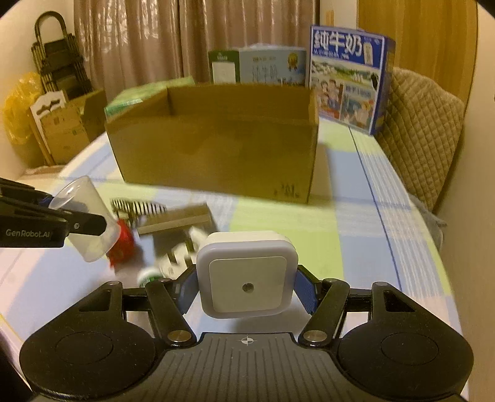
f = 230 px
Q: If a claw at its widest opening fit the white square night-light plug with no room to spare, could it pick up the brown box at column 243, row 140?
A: no
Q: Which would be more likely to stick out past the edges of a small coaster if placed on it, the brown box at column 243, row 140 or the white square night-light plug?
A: the brown box
